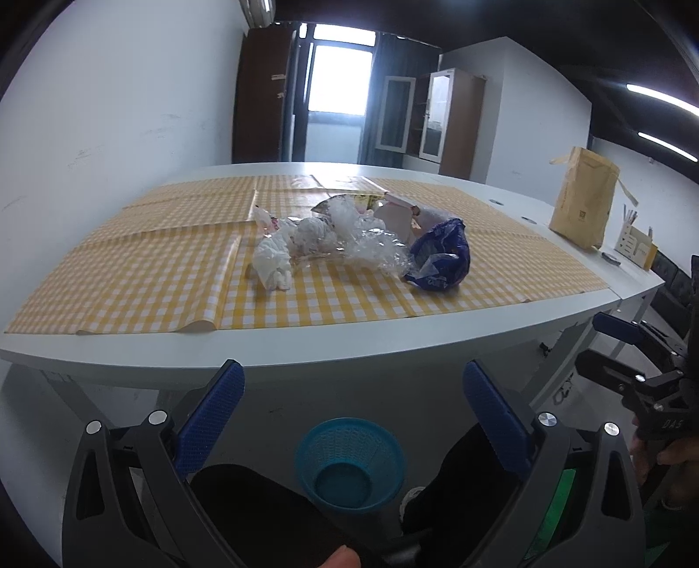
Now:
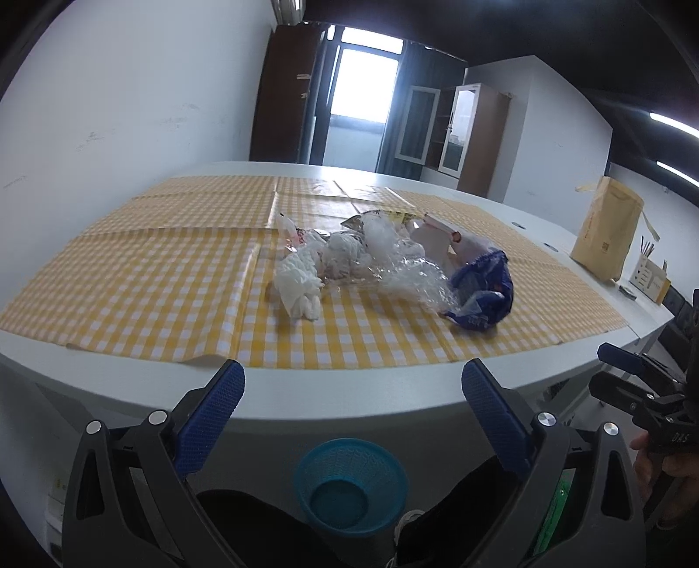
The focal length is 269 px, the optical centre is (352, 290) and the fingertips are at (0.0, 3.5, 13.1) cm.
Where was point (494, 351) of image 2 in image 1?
[454, 308]
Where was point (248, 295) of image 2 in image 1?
[231, 276]
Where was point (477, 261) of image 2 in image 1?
[434, 229]
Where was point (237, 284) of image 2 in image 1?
[220, 268]
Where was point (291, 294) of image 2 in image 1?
[265, 270]
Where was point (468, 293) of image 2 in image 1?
[426, 257]
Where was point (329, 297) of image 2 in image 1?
[300, 271]
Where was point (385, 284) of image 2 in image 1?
[348, 256]
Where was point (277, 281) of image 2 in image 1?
[254, 262]
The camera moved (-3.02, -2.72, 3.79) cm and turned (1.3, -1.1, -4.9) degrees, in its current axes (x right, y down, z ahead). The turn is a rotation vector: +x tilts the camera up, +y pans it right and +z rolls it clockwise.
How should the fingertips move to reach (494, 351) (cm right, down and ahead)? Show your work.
Same point in image 1: (454, 308)
Lens distortion: too large to triangulate
Depth by eye ≈ 25.1 cm
Right of the camera ≈ 15.1 cm
Down from the camera ≈ 6.6 cm
Offset = (right, down, depth) − fingertips = (15.1, 6.6, 25.1) − (0.0, 3.5, 13.1) = (15.1, 3.1, 12.0) cm
Between the fingers? no
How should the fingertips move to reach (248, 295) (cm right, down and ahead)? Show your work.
Same point in image 1: (231, 276)
Lens distortion: too large to triangulate
Depth by eye ≈ 26.1 cm
Right of the camera ≈ -10.7 cm
Down from the camera ≈ 0.6 cm
Offset = (right, down, depth) − fingertips = (-10.7, 0.6, 26.1) − (0.0, 3.5, 13.1) = (-10.7, -2.9, 13.0) cm
Between the fingers? no
